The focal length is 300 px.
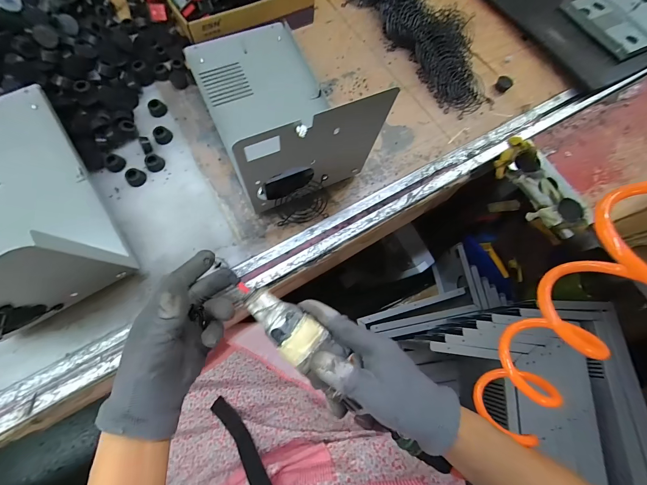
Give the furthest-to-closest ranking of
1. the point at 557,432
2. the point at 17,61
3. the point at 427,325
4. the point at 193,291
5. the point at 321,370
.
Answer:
the point at 427,325, the point at 557,432, the point at 17,61, the point at 193,291, the point at 321,370

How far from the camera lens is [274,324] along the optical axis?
0.26 metres

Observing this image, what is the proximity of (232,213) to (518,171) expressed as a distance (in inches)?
15.70

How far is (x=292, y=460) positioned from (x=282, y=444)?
2.5cm

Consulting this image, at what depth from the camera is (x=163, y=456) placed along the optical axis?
0.26m

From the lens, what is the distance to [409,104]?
454mm

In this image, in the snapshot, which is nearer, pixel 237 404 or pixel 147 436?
pixel 147 436

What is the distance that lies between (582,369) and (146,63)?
0.81 metres

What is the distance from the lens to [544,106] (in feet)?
1.47

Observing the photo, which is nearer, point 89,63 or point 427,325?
point 89,63

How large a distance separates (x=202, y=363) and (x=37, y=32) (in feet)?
1.52

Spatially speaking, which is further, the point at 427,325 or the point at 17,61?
the point at 427,325

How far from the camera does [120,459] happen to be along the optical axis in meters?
0.24

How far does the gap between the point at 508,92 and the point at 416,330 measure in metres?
0.46

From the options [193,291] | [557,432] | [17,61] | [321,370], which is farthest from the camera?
[557,432]

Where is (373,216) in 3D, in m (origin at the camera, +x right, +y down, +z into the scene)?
(0.066, -0.035, 0.394)

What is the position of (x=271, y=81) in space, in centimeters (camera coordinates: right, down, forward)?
(-7.4, -22.8, 42.2)

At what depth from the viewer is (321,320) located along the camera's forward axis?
10.78 inches

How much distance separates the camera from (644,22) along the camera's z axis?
1.559 feet

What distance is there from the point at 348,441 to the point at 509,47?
2.114 ft

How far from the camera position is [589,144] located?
0.43 meters

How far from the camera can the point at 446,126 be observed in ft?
1.46

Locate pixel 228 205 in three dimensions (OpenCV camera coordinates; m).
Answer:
(-0.125, -0.049, 0.392)
